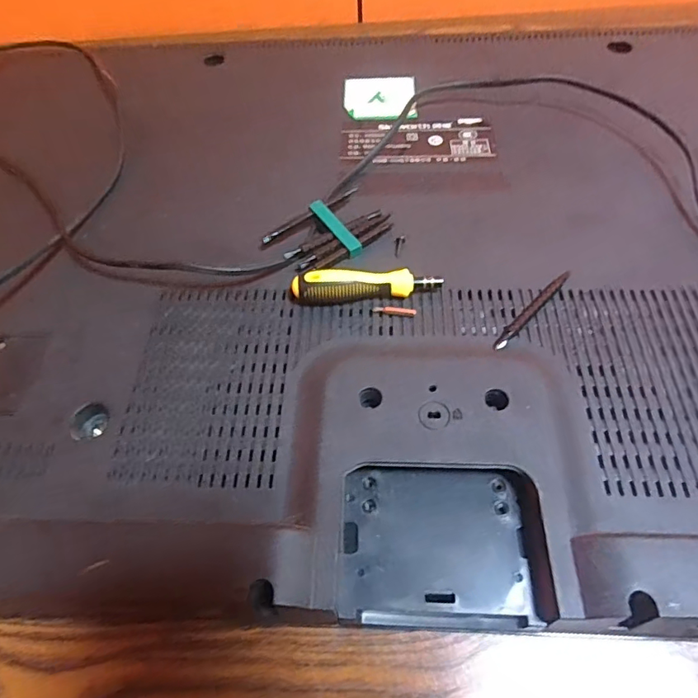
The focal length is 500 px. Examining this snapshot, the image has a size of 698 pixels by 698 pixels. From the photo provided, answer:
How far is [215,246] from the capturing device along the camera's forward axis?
356mm

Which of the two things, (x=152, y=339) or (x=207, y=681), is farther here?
(x=152, y=339)

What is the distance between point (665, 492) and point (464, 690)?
14.2cm

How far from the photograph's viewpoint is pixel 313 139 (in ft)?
1.41

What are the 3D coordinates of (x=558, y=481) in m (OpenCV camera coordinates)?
(0.107, 0.067, 0.256)

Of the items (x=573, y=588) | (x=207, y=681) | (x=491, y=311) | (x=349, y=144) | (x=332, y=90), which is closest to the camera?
(x=573, y=588)

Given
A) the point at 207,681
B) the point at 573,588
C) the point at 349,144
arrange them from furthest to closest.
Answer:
the point at 349,144 > the point at 207,681 > the point at 573,588

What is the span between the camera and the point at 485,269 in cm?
34.0

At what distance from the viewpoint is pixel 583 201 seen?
1.191 feet

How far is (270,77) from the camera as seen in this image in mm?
490

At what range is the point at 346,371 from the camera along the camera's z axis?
0.960 feet

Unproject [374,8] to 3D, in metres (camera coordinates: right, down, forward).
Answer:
(0.051, -0.688, 1.020)

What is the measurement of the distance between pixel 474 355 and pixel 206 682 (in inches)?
8.97

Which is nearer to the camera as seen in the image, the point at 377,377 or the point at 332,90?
the point at 377,377

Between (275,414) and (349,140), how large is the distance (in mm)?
256

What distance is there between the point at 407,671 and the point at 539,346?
19.3cm

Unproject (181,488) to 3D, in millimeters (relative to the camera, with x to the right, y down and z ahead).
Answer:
(-89, 74, 268)

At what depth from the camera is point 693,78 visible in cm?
45.7

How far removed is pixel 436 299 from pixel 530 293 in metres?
0.06

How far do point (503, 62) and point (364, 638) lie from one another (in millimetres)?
493

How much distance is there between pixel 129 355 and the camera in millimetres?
316

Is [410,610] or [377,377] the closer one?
[410,610]

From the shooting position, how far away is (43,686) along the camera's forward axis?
0.26 m
